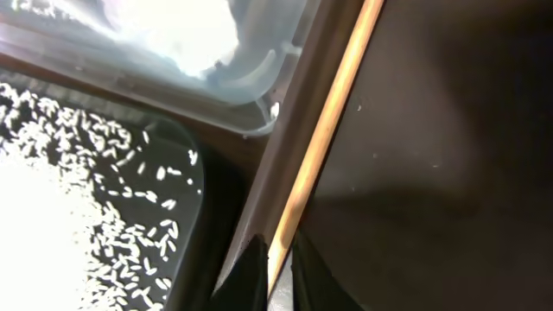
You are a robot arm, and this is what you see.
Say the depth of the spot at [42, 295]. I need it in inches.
6.3 in
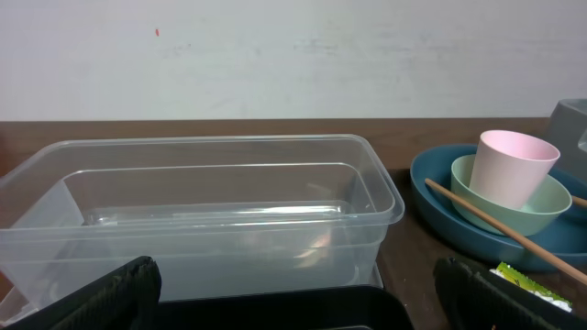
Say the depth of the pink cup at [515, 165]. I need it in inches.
12.0 in
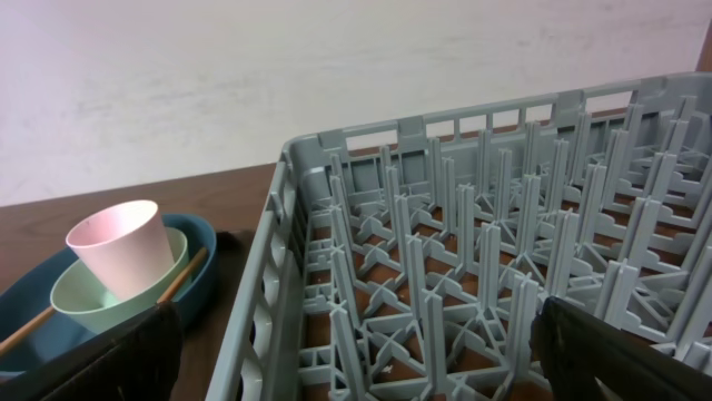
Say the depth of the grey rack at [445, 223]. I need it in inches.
15.0 in
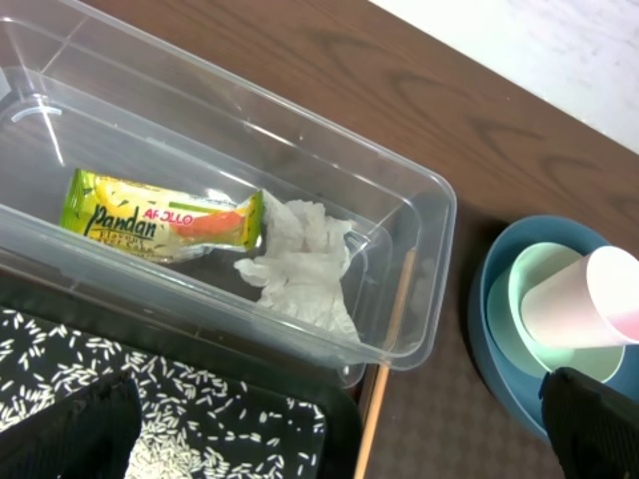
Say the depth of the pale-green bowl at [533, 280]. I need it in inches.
14.1 in
